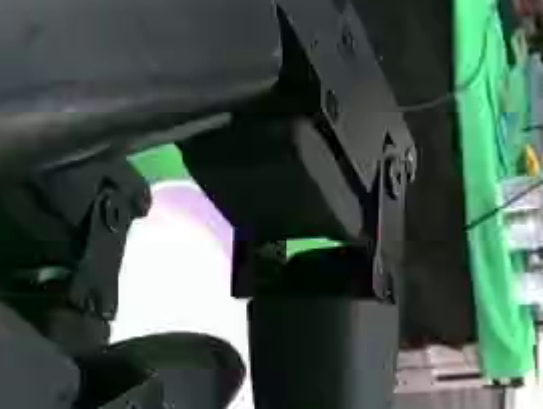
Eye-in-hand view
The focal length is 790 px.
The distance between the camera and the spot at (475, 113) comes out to 106 cm.
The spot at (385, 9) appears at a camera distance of 103 cm.
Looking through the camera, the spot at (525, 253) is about 115 cm away.
